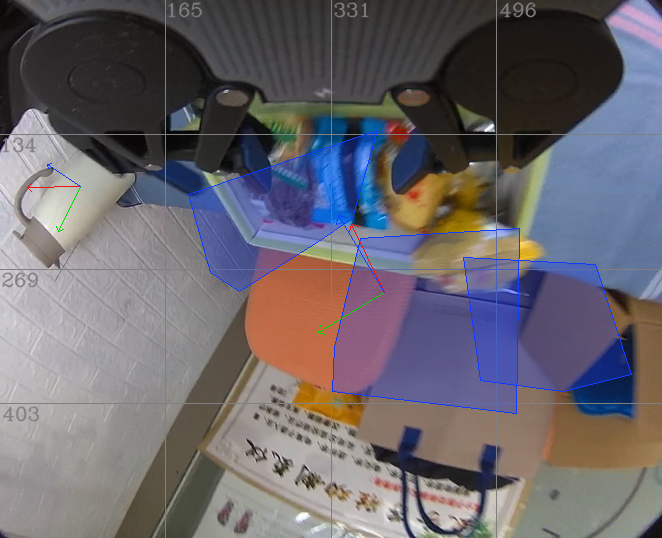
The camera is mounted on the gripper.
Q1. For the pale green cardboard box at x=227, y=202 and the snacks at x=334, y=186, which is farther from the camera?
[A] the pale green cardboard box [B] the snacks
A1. [A] the pale green cardboard box

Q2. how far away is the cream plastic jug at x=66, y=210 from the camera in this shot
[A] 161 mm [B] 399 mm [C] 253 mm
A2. [B] 399 mm

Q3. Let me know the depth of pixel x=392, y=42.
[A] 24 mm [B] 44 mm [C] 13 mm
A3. [B] 44 mm

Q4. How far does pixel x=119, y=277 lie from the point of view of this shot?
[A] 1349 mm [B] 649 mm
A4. [B] 649 mm

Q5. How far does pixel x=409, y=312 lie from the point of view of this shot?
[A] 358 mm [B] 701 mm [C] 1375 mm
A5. [B] 701 mm

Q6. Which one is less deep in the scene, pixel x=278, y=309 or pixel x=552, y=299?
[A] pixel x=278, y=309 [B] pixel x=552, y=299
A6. [B] pixel x=552, y=299

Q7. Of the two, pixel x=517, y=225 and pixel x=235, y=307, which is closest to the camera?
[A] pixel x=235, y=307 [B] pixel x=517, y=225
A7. [B] pixel x=517, y=225

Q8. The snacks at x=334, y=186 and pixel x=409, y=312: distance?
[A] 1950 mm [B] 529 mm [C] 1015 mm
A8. [B] 529 mm

